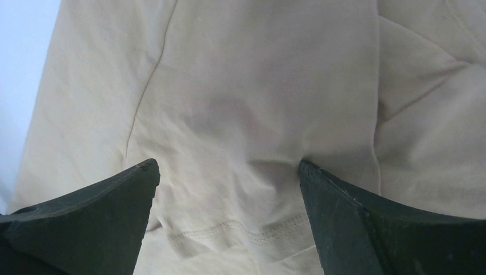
What is the depth gap between the gripper fingertips and the tan fabric at (228, 88), along the approach direction only (m)?
Answer: ~0.032 m.
